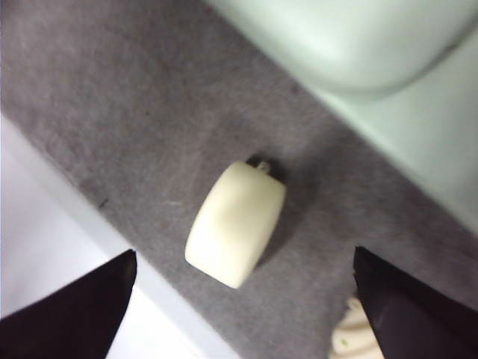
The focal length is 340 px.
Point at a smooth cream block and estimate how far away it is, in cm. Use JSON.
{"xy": [237, 215], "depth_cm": 15.9}
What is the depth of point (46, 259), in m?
0.237
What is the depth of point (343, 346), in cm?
17.2
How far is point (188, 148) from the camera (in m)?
0.203
